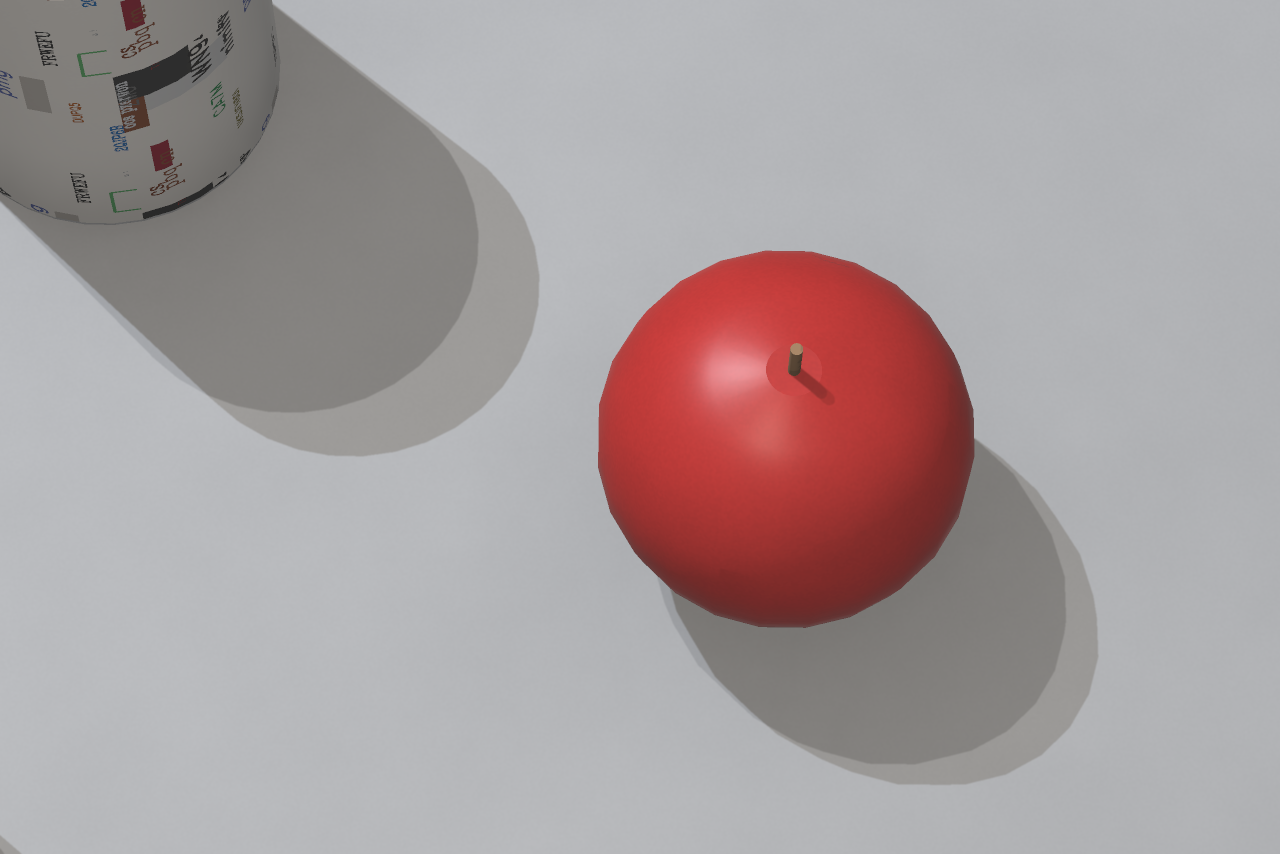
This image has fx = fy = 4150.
What's the camera's distance to point (1204, 611)? Tell me briefly.
Answer:
Its depth is about 86.7 cm.
How far into the scene is point (914, 432), counting from the camera? Tell me briefly.
Answer:
Around 81.4 cm.
I'd like to know the distance between point (914, 432) and point (3, 500). Tell me briefly.
Answer:
Best guess: 19.7 cm.
Could you estimate how far point (3, 500) is from the camera? Tell me briefly.
Answer:
Point (3, 500) sits about 87.3 cm away.
Depth estimate for point (845, 325), please. Tell me briefly.
Answer:
81.6 cm from the camera.
Please report the distance between the lens and point (671, 462). Tell me briefly.
Answer:
I'd estimate 81.3 cm.
the depth at point (733, 489)? Tell me briefly.
Answer:
80.8 cm, roughly.
